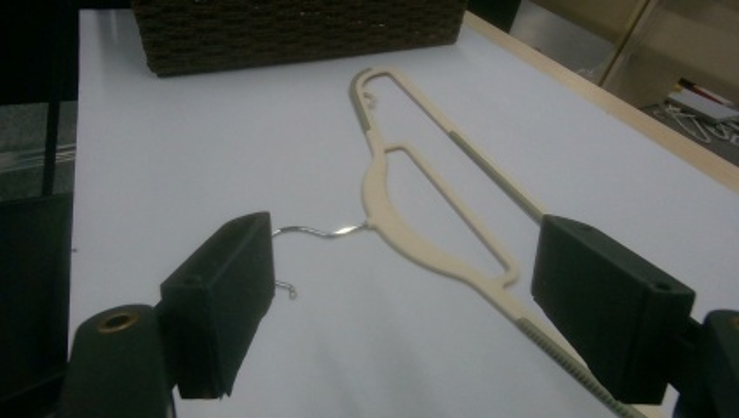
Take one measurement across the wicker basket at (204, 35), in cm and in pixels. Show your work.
Physical size ≈ 36.5 cm
Edge pixels: (143, 38), (455, 38)
Apparent size = 455 - 143 = 312 px
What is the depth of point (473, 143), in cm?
34.4
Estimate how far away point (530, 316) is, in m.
0.222
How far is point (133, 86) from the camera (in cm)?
36.2
